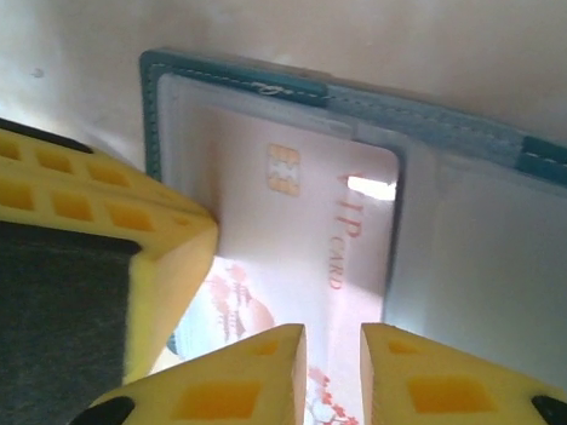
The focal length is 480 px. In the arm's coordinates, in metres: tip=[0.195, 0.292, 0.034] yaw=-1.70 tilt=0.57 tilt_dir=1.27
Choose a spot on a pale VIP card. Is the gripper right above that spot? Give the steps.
Pale VIP card: at (302, 200)
Going straight down, the gripper lands at: (375, 298)
Offset right in the image ≈ -0.019 m
Offset up in the image ≈ 0.020 m
Image right, in the arm's axes = (cos(yaw), sin(yaw)) = (cos(-1.70), sin(-1.70)) = (-0.129, -0.992)
Image up, in the arm's axes = (-sin(yaw), cos(yaw)) = (0.992, -0.129)
Move = offset right * image right + offset up * image up = -0.019 * (-0.129, -0.992) + 0.020 * (0.992, -0.129) = (0.022, 0.016) m
New position = tip + move = (0.195, 0.292) + (0.022, 0.016) = (0.217, 0.308) m
Distance to move = sqrt(0.022^2 + 0.016^2) = 0.027 m
Lined up (within 0.02 m)? 0.027 >= 0.02, so no
